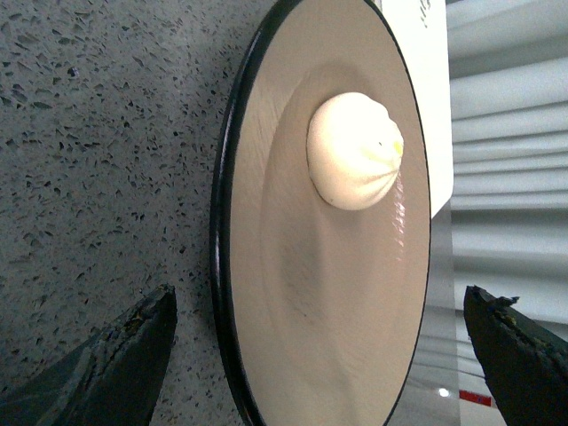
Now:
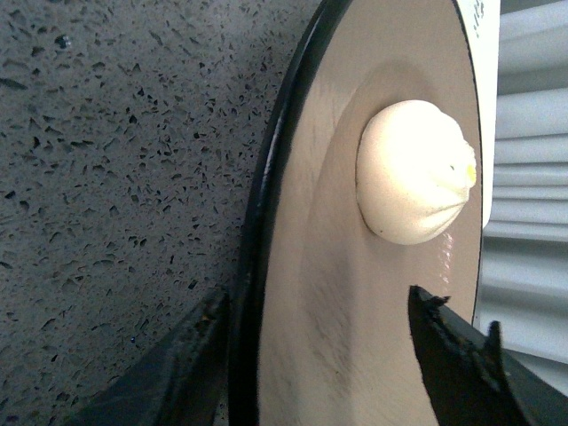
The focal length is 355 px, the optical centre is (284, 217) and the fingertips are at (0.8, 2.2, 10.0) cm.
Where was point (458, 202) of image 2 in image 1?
[389, 171]
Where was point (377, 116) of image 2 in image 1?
[321, 107]
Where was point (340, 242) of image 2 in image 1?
[298, 211]
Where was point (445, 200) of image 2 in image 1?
[377, 170]
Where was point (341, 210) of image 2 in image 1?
[297, 185]
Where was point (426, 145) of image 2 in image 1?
[358, 128]
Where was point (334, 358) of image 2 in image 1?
[301, 304]
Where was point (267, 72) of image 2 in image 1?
[228, 78]
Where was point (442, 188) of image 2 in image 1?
[373, 161]
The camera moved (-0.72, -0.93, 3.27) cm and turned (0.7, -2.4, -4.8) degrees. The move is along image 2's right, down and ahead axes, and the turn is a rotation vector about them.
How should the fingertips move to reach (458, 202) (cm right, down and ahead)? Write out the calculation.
Match in image 1: (389, 171)
Lens distortion: small
Without the rotation = (389, 171) rotated by (-0.7, 2.4, 4.8) degrees = (409, 184)
Shift in x = 409 − 458 = -49 px
Pixels from centre = 409 − 284 = 125 px
Depth = (focal length × move right − pixels from centre × move ahead) ÷ shift = (355 × (-0.72) − 125 × 3.27) ÷ (-49) = (-255.6 − 408.75) ÷ (-49) = -664.35 ÷ (-49) = 13.6 cm
Right of the camera = (x − centre x) × depth ÷ focal length = (458 − 284) × 13.6 ÷ 355 = 6.7 cm
Down from the camera = (y − centre y) × depth ÷ focal length = (202 − 217) × 13.6 ÷ 355 = -0.6 cm
From the fingertips = (right, down, depth) − fingertips = (6.7, -0.6, 13.6) − (0.8, 2.2, 10.0) = (5.9, -2.8, 3.6) cm
Would the fingertips close on that exact spot? no
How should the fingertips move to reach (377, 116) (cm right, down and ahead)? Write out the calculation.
Match in image 1: (321, 107)
Lens distortion: small
Without the rotation = (321, 107) rotated by (-0.7, 2.4, 4.8) degrees = (345, 115)
Shift in x = 345 − 377 = -32 px
Pixels from centre = 345 − 284 = 61 px
Depth = (focal length × move right − pixels from centre × move ahead) ÷ shift = (355 × (-0.72) − 61 × 3.27) ÷ (-32) = (-255.6 − 199.47) ÷ (-32) = -455.07 ÷ (-32) = 14.2 cm
Right of the camera = (x − centre x) × depth ÷ focal length = (377 − 284) × 14.2 ÷ 355 = 3.7 cm
Down from the camera = (y − centre y) × depth ÷ focal length = (116 − 217) × 14.2 ÷ 355 = -4.0 cm
From the fingertips = (right, down, depth) − fingertips = (3.7, -4.0, 14.2) − (0.8, 2.2, 10.0) = (2.9, -6.2, 4.2) cm
Would the fingertips close on that exact spot? no
